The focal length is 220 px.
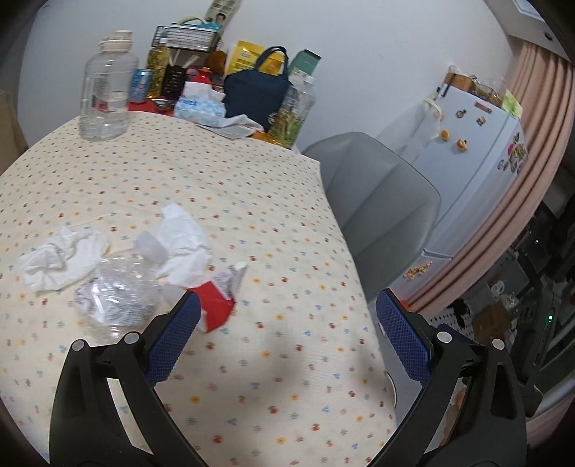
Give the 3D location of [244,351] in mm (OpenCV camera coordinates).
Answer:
(-39, 111, 178)

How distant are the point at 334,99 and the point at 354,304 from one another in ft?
3.224

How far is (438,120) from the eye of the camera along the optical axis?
0.866m

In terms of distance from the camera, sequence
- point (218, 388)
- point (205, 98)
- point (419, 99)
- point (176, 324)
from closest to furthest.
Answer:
point (176, 324)
point (218, 388)
point (205, 98)
point (419, 99)

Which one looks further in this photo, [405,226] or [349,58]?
[349,58]

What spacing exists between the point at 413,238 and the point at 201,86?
680mm

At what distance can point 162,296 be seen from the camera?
0.180 metres

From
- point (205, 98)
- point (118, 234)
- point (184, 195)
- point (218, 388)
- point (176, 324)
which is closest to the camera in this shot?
point (176, 324)

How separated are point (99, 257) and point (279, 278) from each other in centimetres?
21.1

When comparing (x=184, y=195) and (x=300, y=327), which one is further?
(x=184, y=195)

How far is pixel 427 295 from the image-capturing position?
49.22 inches

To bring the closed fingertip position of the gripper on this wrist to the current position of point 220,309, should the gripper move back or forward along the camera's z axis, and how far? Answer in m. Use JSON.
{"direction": "forward", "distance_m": 0.065}

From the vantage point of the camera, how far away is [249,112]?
1.976 ft

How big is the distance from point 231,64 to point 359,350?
892 millimetres

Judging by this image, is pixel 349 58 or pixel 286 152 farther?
pixel 349 58

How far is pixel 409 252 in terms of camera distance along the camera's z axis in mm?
495

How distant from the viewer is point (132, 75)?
271 millimetres

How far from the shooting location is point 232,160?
43.2 cm

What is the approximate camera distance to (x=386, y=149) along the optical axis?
0.643m

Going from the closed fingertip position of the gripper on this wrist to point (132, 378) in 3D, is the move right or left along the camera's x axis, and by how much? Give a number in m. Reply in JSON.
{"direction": "left", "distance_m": 0.046}

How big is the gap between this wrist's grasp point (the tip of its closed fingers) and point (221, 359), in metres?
0.102

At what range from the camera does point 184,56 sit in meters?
0.573

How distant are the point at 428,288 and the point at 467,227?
539 millimetres

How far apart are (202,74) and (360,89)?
759mm

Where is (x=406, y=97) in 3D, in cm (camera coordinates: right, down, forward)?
(65.5, -72.5, 92.0)

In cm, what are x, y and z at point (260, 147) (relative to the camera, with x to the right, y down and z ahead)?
(-6.8, -21.3, 53.6)

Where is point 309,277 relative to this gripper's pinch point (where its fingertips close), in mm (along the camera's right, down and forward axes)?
(30, 27, 154)
